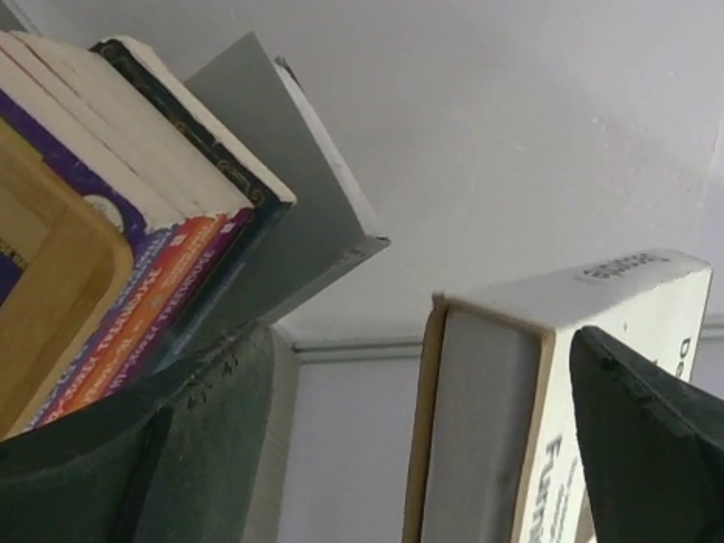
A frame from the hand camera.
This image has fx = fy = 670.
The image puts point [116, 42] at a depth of 36 cm.
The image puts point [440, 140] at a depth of 67 cm.
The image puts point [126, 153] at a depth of 28 cm.
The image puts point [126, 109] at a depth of 32 cm.
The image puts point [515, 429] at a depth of 21 cm.
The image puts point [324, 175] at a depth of 39 cm.
